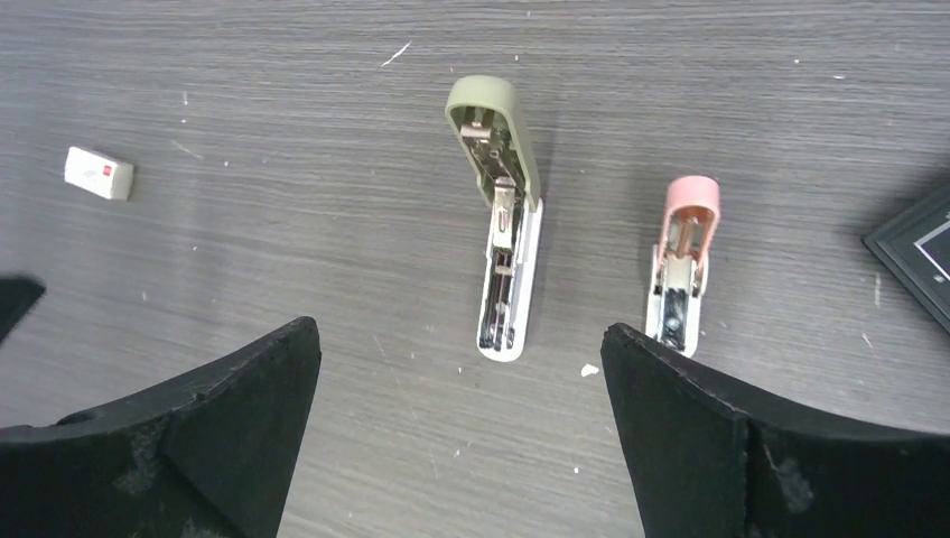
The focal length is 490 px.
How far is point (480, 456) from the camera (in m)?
0.317
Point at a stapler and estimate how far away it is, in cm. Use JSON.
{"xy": [483, 109], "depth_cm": 19.9}
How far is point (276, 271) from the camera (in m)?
0.361
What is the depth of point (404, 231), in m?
0.327
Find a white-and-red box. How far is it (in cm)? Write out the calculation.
Location: (100, 174)
Edges: (92, 192), (104, 155)
Size in the image = √((104 − 92)² + (192 − 155)²) = 39 px
True size ≈ 3.3 cm
Depth = focal length × true size / size in the image = 490 × 3.3 / 39 = 41.5 cm
